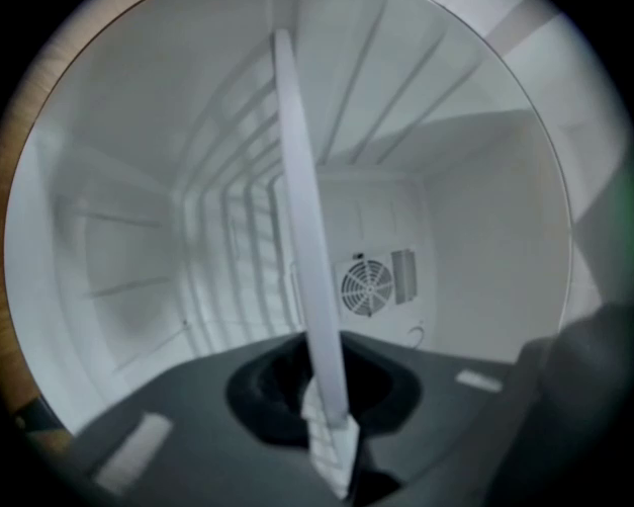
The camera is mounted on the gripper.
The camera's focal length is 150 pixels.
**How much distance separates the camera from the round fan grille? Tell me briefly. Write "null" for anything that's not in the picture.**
Maybe 21.0cm.

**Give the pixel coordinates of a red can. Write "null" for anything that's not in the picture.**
null

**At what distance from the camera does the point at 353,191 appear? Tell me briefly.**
Depth: 20.6cm.

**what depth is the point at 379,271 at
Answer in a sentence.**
That's 21.3cm.

